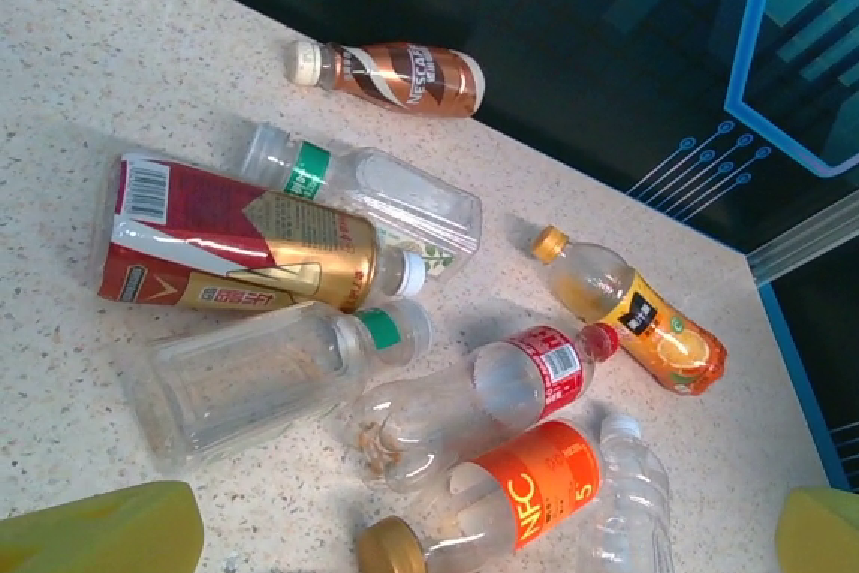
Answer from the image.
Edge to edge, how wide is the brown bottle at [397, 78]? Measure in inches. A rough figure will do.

Roughly 2 inches.

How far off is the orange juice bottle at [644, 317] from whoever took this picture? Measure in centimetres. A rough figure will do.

About 50 centimetres from the camera.

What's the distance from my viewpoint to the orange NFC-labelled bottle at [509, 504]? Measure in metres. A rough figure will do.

I'd say 0.32 metres.

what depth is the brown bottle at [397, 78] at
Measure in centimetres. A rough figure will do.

Close to 47 centimetres.

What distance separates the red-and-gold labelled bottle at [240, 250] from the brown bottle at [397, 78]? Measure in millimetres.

About 243 millimetres, straight-line.

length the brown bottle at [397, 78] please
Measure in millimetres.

Roughly 165 millimetres.

